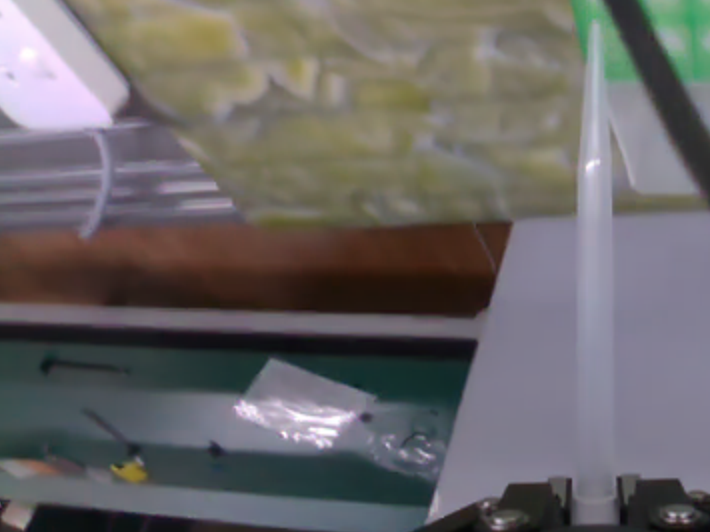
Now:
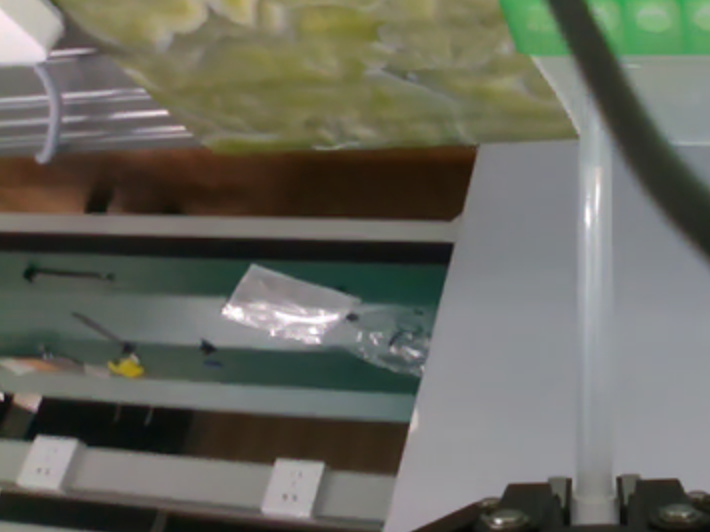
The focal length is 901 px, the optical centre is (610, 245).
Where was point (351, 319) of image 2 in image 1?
[364, 419]
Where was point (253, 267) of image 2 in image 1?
[270, 360]
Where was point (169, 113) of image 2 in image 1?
[217, 186]
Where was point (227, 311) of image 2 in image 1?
[240, 408]
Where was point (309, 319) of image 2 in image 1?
[322, 418]
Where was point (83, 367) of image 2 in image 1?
[85, 470]
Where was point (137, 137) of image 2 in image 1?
[182, 211]
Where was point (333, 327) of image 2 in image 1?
[345, 427]
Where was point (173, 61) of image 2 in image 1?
[229, 131]
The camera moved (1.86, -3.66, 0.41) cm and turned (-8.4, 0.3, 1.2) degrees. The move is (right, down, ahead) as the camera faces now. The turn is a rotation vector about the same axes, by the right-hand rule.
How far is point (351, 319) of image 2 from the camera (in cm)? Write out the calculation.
Same point in image 1: (364, 419)
Lens distortion: small
Without the rotation = (364, 419) rotated by (8.4, -0.3, -1.2) degrees = (366, 290)
Parallax in y = 290 − 319 = -29 px
Pixels from centre = 290 − 245 = 45 px
Depth = (focal length × move down − pixels from centre × move ahead) ÷ parallax = (901 × (-3.66) − 45 × 0.41) ÷ (-29) = (-3297.66 − 18.45) ÷ (-29) = -3316.11 ÷ (-29) = 114.3 cm
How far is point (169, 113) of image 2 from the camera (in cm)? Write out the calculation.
Same point in image 1: (217, 186)
Lens distortion: small
Without the rotation = (217, 186) rotated by (8.4, -0.3, -1.2) degrees = (201, 59)
Parallax in y = 59 − 113 = -54 px
Pixels from centre = 59 − 245 = -186 px
Depth = (focal length × move down − pixels from centre × move ahead) ÷ parallax = (901 × (-3.66) − (-186) × 0.41) ÷ (-54) = (-3297.66 − (-76.26)) ÷ (-54) = -3221.4 ÷ (-54) = 59.7 cm
